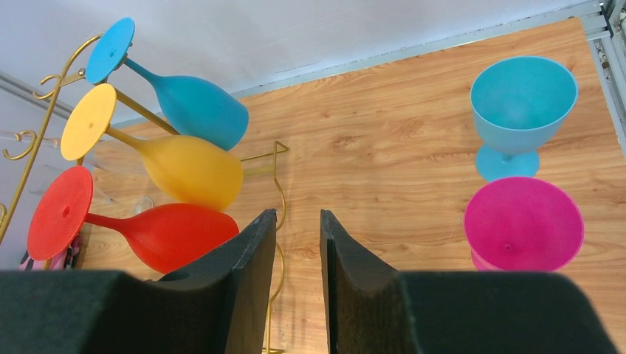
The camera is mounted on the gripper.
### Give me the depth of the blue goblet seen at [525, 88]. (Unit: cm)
33.1cm.

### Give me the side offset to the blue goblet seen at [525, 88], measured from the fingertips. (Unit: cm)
23.2cm right.

